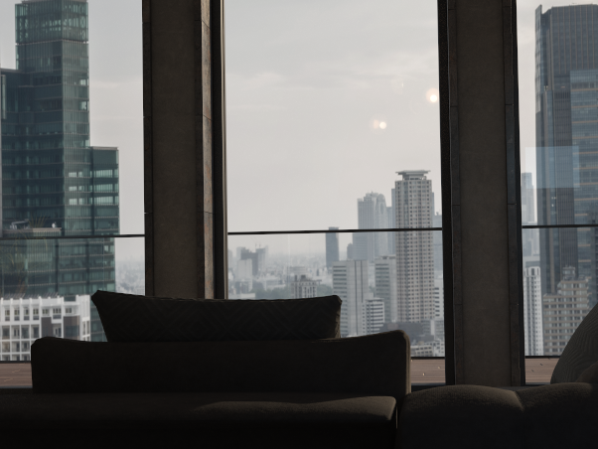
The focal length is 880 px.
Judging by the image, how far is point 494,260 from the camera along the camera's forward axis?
5.23 metres

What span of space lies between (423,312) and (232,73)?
2.00 m

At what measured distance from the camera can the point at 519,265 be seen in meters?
5.43

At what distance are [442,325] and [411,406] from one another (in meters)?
4.10

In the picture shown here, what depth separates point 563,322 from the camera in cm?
541

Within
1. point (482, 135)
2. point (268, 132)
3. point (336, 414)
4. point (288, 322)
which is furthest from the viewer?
point (268, 132)

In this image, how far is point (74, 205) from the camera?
595 cm

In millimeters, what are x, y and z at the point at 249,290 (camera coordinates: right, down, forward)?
(-317, 430, 5733)

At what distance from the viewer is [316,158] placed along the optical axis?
5.71 meters

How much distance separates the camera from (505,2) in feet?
17.3

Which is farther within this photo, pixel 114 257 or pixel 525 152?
pixel 114 257

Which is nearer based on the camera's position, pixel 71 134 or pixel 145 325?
pixel 145 325

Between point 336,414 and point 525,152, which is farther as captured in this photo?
point 525,152

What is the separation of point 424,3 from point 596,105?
1.28 meters

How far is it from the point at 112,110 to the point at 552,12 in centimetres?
294

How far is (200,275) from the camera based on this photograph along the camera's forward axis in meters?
5.48

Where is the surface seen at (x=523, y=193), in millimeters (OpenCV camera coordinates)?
(1421, -199, 5488)

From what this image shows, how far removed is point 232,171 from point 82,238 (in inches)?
43.4

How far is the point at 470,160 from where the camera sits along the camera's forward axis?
208 inches

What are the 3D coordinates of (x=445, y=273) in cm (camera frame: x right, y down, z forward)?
(93, 31, 550)

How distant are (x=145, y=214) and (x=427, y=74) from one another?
78.7 inches

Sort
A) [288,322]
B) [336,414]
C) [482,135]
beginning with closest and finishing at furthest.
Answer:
[336,414], [288,322], [482,135]

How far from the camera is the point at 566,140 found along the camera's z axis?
5461 mm
